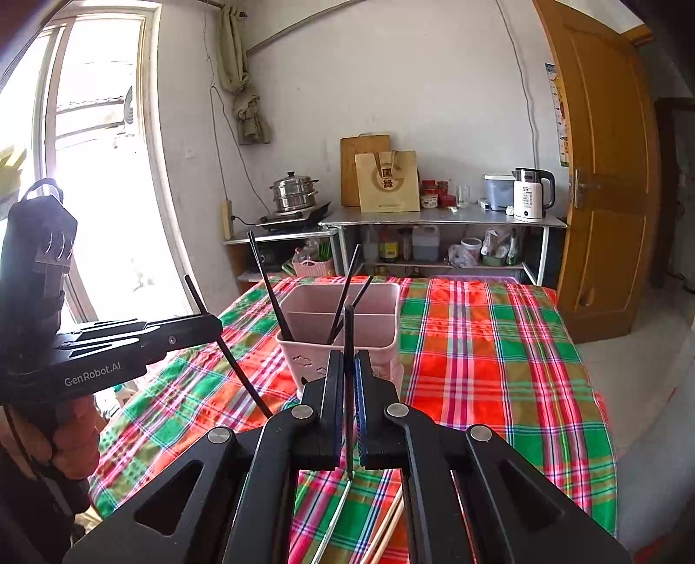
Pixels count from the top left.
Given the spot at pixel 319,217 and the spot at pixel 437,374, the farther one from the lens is the spot at pixel 319,217.
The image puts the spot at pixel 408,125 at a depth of one hundred thirty-one centimetres.
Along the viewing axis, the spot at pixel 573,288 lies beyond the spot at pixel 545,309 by fifty-six centimetres.
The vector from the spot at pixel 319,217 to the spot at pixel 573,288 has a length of one hundred forty-eight centimetres.
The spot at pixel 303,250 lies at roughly one hundred forty-four centimetres from the camera.
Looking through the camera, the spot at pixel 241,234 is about one hundred fifty-two centimetres away.
